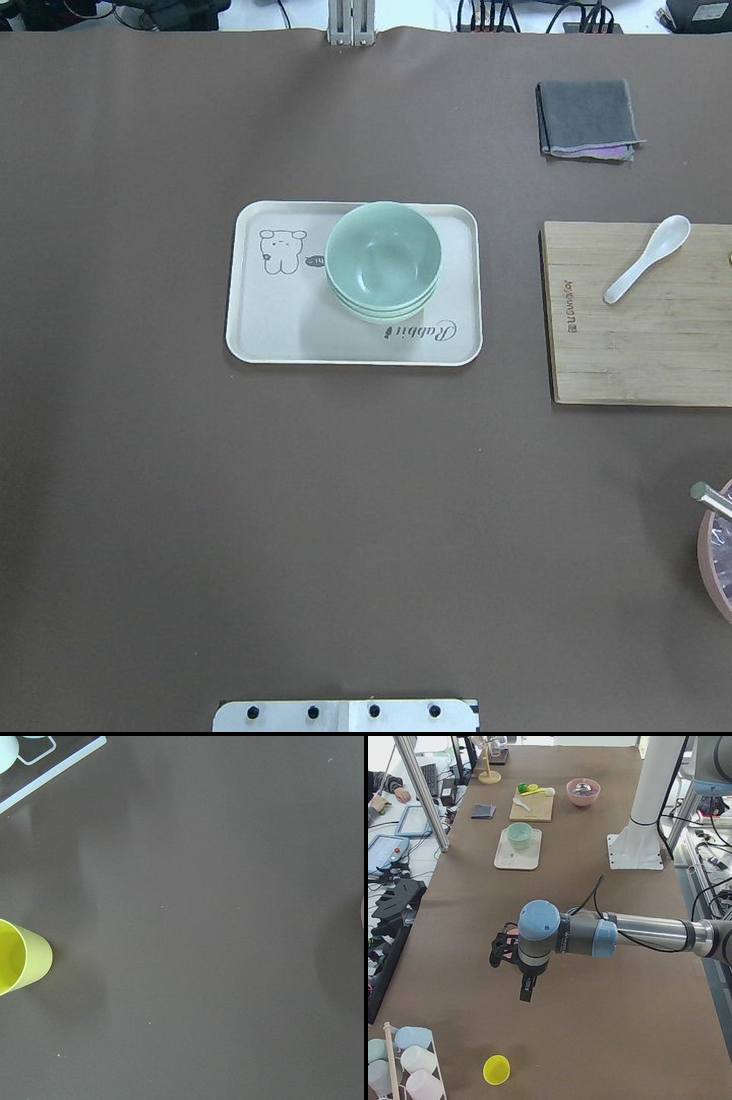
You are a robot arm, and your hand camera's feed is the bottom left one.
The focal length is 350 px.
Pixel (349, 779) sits 0.42 m from the camera.
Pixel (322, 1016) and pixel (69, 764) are 0.42 m apart.
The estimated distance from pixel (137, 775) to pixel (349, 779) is 0.25 m.
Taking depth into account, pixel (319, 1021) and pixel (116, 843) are 0.31 m apart.
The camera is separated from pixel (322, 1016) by 0.39 m.
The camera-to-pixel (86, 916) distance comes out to 0.42 m.
